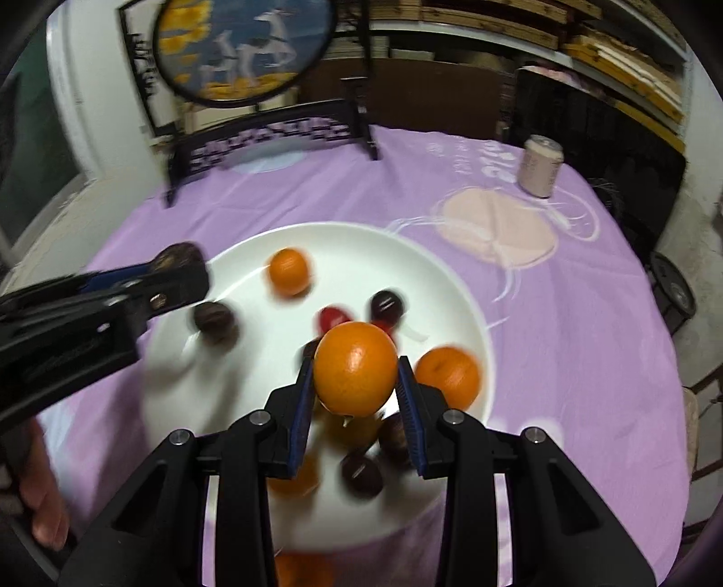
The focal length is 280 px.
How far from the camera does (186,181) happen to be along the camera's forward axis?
445 millimetres

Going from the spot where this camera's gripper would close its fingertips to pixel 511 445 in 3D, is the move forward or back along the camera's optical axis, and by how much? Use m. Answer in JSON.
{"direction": "back", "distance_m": 0.063}

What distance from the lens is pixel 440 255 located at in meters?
0.272

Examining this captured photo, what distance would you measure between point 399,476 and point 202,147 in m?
0.552

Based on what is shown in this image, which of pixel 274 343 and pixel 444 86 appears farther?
pixel 444 86

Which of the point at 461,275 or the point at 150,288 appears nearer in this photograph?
the point at 150,288

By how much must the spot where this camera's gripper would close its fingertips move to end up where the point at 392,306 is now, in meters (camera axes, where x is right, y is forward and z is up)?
(0.023, 0.068, 0.028)

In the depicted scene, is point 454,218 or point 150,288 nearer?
point 150,288

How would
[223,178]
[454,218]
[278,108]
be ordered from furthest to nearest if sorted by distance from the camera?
[223,178], [278,108], [454,218]

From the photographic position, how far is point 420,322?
212 mm

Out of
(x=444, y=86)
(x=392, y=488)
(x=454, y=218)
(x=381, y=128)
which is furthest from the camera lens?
(x=444, y=86)

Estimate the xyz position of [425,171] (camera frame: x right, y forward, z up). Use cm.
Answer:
(10.3, 38.9, 19.0)

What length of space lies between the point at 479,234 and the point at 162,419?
0.349 meters

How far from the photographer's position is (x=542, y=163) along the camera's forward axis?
1.009 feet

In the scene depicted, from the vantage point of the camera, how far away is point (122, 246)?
12.87 inches

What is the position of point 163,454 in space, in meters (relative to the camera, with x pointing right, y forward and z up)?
(-0.053, 0.053, -0.044)

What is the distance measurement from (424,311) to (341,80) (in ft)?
1.338

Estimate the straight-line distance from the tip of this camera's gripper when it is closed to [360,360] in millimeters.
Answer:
27

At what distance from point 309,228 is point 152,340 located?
17.4cm

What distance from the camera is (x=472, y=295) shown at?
238 mm

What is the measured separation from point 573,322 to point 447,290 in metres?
0.140

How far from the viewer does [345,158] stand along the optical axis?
43.4cm

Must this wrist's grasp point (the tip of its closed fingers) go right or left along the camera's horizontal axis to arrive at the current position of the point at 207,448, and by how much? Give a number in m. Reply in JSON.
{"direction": "left", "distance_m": 0.046}

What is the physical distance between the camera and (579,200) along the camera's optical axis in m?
0.340

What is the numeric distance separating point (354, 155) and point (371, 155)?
0.109ft

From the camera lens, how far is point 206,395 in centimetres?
18.2

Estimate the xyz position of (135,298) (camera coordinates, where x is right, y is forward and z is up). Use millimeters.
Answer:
(-77, 73, -1)
